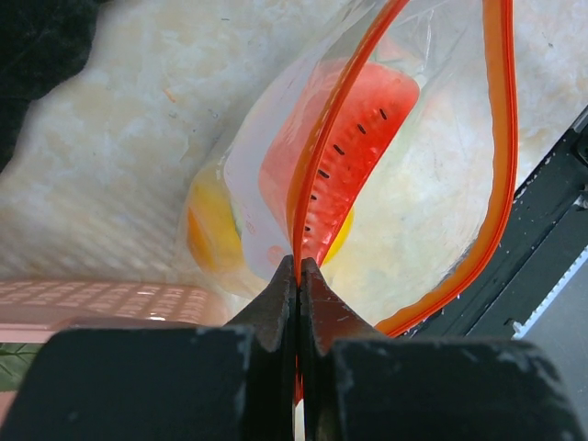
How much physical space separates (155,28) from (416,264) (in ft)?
1.19

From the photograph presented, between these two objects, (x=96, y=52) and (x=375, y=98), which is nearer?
(x=375, y=98)

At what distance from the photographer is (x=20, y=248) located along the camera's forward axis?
1.104ft

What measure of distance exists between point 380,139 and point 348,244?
196 mm

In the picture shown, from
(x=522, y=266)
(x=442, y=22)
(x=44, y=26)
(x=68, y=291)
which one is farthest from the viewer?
(x=522, y=266)

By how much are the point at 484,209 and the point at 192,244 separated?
12.98 inches

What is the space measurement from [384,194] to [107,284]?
0.29m

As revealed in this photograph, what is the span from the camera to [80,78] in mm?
328

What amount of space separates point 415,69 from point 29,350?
483 millimetres

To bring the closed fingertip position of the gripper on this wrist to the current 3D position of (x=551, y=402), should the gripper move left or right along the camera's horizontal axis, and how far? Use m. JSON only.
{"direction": "right", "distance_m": 0.020}

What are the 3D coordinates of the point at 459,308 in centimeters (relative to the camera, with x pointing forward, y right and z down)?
(42.2, 19.0, 10.3)

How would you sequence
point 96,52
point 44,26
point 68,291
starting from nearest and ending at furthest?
point 44,26 → point 68,291 → point 96,52

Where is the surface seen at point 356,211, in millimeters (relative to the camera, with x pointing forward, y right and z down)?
(389, 62, -10)

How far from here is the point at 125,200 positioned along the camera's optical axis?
348 millimetres

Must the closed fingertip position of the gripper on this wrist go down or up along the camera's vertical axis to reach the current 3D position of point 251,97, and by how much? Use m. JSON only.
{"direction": "up", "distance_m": 0.142}

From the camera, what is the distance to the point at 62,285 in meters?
0.31

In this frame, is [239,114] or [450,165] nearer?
[239,114]

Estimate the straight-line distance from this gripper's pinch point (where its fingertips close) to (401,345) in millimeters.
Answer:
117

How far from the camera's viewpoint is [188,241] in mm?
363

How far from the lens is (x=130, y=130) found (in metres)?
0.34

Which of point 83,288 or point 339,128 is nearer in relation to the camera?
point 339,128

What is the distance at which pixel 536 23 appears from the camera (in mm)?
398

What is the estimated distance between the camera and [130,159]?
344 mm

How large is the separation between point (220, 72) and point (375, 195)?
20.2 centimetres

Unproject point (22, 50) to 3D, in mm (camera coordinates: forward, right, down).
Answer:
(256, -199, -123)

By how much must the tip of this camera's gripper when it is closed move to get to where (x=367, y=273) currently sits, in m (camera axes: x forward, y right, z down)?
(0.250, 0.076, 0.039)

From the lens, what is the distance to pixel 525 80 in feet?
1.33
